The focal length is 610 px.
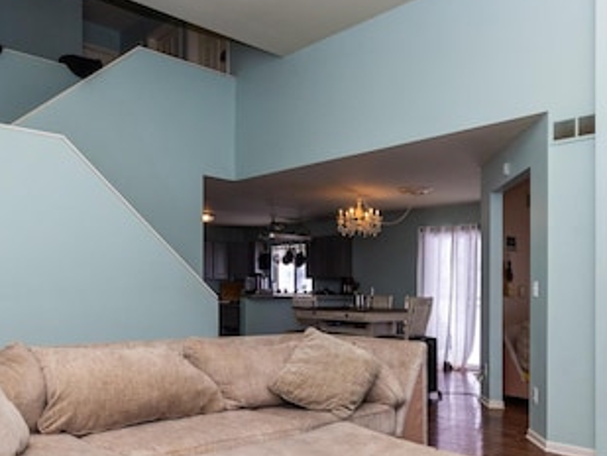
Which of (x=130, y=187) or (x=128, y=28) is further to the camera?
(x=128, y=28)

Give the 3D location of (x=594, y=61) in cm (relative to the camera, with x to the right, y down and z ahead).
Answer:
(182, -102, 392)

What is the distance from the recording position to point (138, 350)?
2830 mm

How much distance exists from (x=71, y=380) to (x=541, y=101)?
11.3 ft

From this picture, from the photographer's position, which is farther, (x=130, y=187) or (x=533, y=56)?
(x=130, y=187)

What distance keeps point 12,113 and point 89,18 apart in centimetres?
293

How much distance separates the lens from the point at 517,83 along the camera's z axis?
4376 millimetres

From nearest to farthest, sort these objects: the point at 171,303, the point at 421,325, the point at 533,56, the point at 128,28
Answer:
the point at 533,56 < the point at 171,303 < the point at 421,325 < the point at 128,28

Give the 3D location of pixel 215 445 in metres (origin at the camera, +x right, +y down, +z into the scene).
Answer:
(-0.37, 0.90, 2.43)

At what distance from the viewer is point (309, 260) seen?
11.2 m

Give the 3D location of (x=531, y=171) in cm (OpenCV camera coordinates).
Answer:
(167, -39, 452)

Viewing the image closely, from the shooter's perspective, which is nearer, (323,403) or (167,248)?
(323,403)

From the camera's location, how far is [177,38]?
25.9 ft

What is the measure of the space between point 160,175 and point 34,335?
2239mm

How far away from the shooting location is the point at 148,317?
17.2 feet

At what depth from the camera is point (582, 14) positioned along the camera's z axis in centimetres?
403

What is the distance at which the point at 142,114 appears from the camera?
6.16m

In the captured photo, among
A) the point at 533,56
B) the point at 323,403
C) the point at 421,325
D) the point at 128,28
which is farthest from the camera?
the point at 128,28

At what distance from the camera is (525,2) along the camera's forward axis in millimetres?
4386

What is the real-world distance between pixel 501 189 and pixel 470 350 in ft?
13.0

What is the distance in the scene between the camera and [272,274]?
12332 millimetres

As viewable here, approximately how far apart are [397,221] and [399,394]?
22.6ft

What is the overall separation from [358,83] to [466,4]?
1.18 metres
